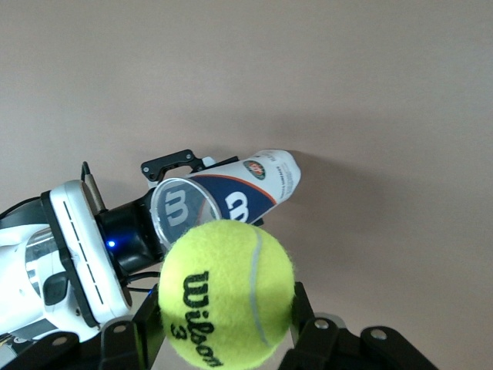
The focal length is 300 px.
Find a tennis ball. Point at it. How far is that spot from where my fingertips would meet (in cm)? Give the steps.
Where the fingertips would meet: at (228, 294), depth ~ 16.4 cm
Tennis ball: at (226, 280), depth ~ 11.4 cm
Forward = object depth - fingertip depth = 11.4 - 16.4 = -5.0 cm
Right of the fingertips ~ 0.3 cm
Down from the fingertips ~ -2.4 cm
Straight-line distance = sqrt(forward**2 + right**2 + down**2) = sqrt((-5.0)**2 + 0.3**2 + (-2.4)**2) = 5.6 cm
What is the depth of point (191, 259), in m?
0.12
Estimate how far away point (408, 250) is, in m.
0.37
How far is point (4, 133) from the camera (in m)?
0.80
